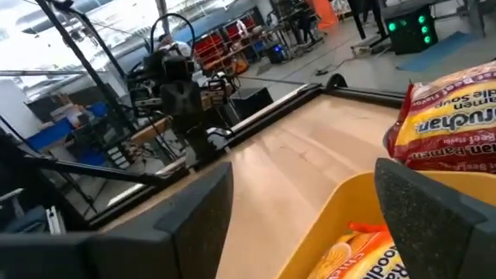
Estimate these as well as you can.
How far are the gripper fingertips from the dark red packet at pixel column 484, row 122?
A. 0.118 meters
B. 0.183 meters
B.
